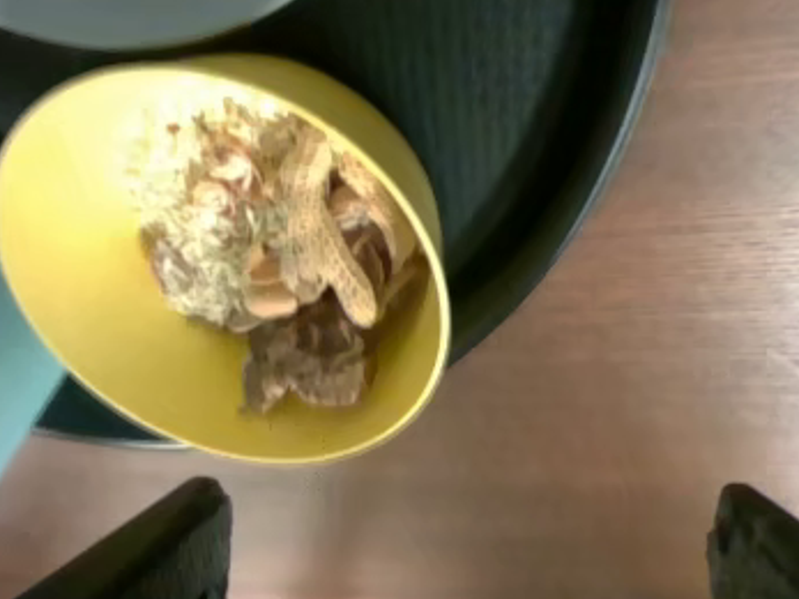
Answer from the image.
What's the planar correction from the current tool axis to the round black tray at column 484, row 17?
A: 4 mm to the right, 45 mm up B: 4 mm to the right, 45 mm down
A: 4 mm to the right, 45 mm up
What's the left-right separation from the fingertips to the bowl at column 157, row 362?
A: 94 mm to the left B: 94 mm to the right
A: 94 mm to the left
How far forward, along the gripper's axis, is the round black tray from the tips of the jaws?
A: 171 mm B: 338 mm C: 240 mm D: 121 mm
D: 121 mm
Checking: how far is the bowl at column 157, row 362 from my camera right now?
A: 129 mm B: 395 mm C: 225 mm D: 691 mm
C: 225 mm
